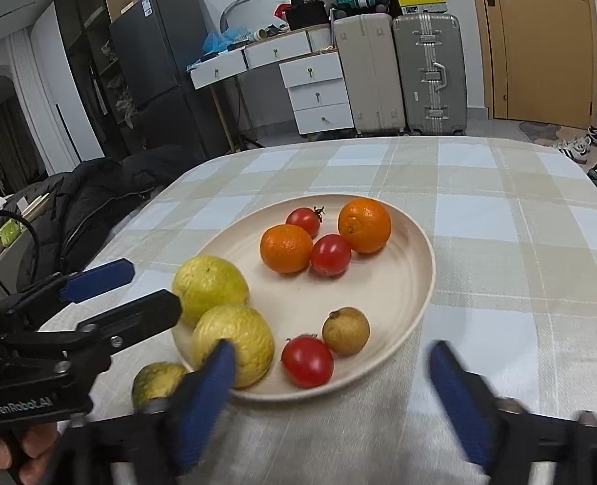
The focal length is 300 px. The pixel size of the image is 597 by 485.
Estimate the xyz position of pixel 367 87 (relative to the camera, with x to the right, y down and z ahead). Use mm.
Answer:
(365, -893, 1508)

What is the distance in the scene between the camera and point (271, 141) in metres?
2.260

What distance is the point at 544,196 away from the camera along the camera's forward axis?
236 mm

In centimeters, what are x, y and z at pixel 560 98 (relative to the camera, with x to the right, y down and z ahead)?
(189.5, -117.0, 139.1)

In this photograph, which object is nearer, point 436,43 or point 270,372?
point 270,372

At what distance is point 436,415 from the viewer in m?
0.124

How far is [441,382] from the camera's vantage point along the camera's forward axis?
3.33 inches

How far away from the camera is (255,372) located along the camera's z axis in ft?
0.494

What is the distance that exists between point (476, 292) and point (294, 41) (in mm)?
1770

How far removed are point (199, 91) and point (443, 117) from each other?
1695 mm

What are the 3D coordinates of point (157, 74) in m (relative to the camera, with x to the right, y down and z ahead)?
(-1.097, -1.283, 1.836)

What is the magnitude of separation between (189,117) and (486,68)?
2171 millimetres

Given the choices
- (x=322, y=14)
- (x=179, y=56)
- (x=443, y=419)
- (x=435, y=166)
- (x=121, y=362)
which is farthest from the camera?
(x=179, y=56)

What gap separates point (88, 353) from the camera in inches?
3.39

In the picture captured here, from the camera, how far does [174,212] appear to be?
43.0 centimetres

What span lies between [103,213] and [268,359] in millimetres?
752

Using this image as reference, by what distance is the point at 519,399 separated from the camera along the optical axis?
111mm

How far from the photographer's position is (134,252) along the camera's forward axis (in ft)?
1.218

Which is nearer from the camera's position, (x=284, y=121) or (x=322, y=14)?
(x=322, y=14)

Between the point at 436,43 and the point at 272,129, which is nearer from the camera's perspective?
the point at 436,43

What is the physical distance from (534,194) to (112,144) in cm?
344.7

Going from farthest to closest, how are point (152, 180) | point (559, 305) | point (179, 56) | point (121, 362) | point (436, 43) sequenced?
point (179, 56), point (436, 43), point (152, 180), point (121, 362), point (559, 305)

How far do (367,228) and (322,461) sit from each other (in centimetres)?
15.7
